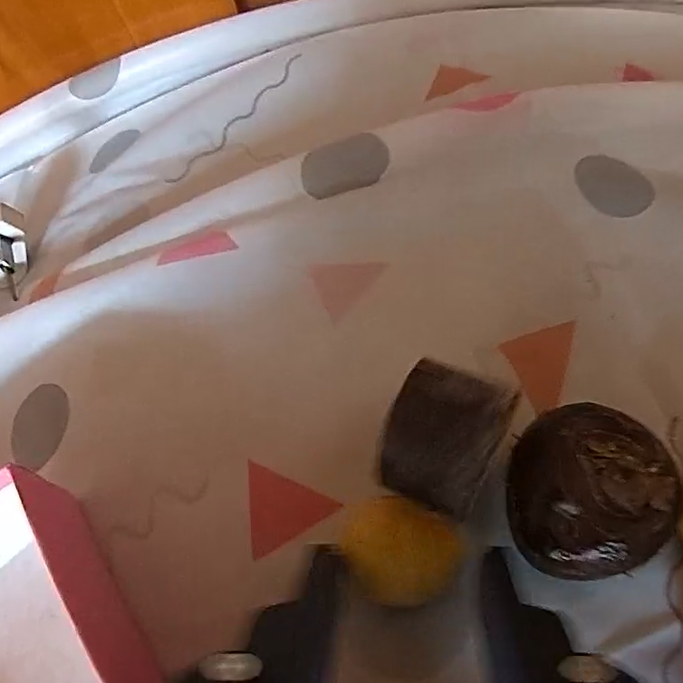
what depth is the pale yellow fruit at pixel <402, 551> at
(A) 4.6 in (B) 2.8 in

(A)

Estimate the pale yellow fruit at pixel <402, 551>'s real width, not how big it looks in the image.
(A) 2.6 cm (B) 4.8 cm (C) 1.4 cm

(A)

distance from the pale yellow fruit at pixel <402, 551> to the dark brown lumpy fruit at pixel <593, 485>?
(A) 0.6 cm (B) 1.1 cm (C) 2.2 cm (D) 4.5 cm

(D)

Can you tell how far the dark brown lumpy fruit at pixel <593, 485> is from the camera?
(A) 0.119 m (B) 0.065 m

(A)

